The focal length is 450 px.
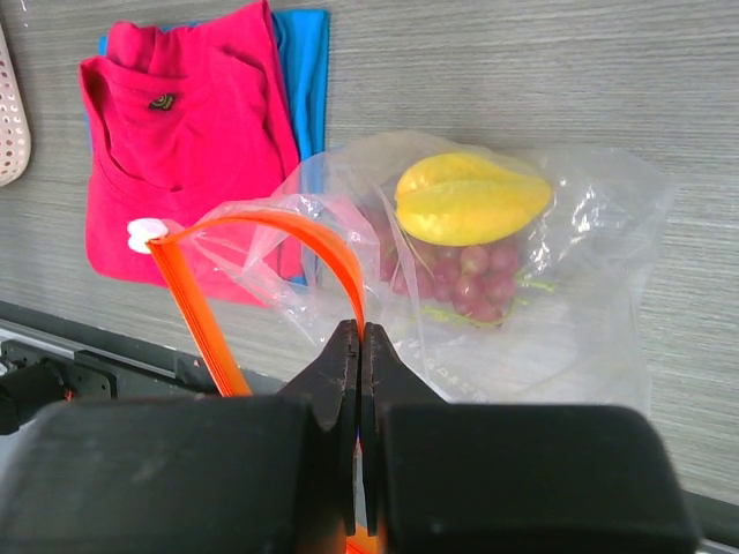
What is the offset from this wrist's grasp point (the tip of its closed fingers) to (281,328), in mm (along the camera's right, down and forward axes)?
(-79, 29, 261)

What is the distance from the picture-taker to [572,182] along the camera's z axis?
293 mm

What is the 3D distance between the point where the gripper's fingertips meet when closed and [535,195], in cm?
17.9

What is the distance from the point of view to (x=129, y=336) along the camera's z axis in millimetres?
497

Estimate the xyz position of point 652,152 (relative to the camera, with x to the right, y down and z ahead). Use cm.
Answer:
(17.2, -7.5, 27.3)

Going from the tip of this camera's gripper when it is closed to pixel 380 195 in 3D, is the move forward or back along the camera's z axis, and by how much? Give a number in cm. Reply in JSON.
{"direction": "forward", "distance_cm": 16.7}

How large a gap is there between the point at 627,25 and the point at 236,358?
40.4cm

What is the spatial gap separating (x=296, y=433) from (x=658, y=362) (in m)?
0.329

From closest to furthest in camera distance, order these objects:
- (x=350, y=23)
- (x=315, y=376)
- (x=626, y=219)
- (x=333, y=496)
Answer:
(x=333, y=496)
(x=315, y=376)
(x=626, y=219)
(x=350, y=23)

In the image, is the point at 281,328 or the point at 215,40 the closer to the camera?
the point at 215,40

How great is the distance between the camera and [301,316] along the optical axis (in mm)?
388

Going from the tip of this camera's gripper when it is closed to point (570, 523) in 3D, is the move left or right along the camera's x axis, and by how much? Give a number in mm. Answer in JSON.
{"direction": "right", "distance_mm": 16}

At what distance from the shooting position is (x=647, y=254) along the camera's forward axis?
28.5cm

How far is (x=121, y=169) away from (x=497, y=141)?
301 mm

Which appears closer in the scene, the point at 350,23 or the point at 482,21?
the point at 482,21

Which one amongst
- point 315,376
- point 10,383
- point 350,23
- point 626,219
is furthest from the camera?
point 10,383

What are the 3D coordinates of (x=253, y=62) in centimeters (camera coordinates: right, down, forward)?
(-8.3, -15.1, 31.7)

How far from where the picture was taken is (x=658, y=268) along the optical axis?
28.5cm

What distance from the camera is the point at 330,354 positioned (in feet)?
0.352

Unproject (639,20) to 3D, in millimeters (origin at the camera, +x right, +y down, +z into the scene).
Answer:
(157, -150, 262)

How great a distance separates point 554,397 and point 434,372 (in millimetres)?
88

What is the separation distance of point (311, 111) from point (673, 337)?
0.299 meters

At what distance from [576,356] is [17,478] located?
33.1 centimetres

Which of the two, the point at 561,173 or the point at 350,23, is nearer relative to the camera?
the point at 561,173

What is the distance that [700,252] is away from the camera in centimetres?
27.4

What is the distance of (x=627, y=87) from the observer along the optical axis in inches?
10.66

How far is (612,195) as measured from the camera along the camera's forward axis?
11.26 inches
